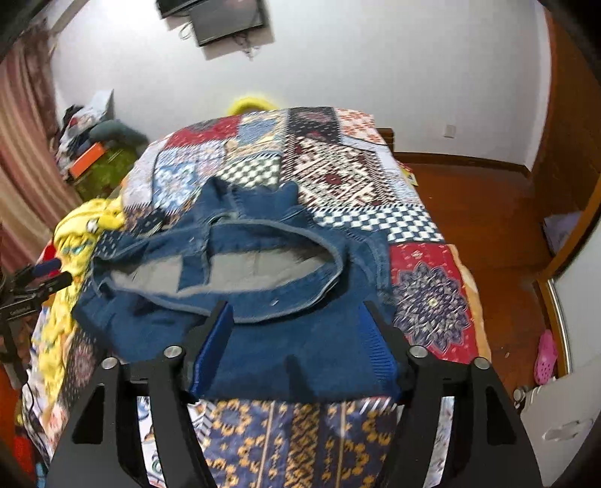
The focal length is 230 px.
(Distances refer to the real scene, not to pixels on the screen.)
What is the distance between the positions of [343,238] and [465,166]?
1620 mm

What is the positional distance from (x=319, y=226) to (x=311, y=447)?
293mm

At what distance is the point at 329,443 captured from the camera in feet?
0.516

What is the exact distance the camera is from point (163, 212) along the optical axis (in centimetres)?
51.2

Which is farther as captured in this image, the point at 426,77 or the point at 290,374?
the point at 426,77

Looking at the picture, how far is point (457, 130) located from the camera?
108.8 cm

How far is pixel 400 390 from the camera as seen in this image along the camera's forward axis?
2.30 inches

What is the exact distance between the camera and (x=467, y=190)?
108.5cm

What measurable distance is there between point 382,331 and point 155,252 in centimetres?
34.1

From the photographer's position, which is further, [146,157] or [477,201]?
[477,201]

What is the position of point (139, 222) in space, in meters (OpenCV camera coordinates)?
(-0.394, -0.068, 0.502)

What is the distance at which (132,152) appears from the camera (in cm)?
136.0

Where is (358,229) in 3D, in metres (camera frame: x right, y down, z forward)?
(0.104, -0.030, 0.355)

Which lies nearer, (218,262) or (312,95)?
(218,262)

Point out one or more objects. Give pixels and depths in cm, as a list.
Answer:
- bed (432, 300): 23.5 cm

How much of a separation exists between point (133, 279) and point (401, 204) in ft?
1.559

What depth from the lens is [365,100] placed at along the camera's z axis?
109.4 cm

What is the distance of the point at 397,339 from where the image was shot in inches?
3.13
